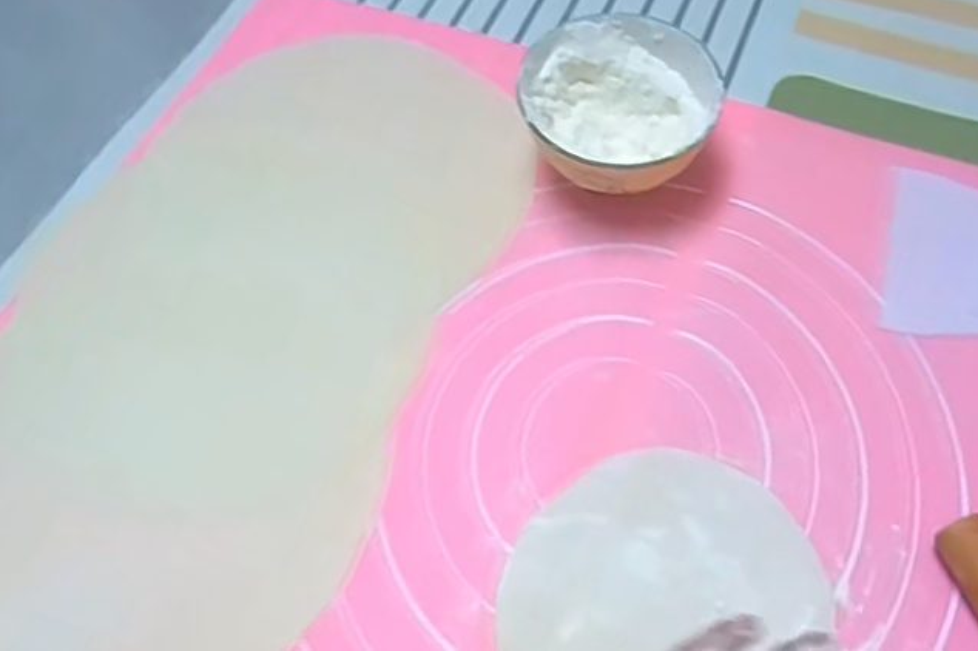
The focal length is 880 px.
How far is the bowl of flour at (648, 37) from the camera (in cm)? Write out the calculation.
Opposite edges: (515, 94), (724, 94)
Actual size ~ 12.6 cm
Apparent size = 724 - 515 = 209 px
Depth = focal length * actual size / apparent size = 880 * 12.6 / 209 = 53.1 cm
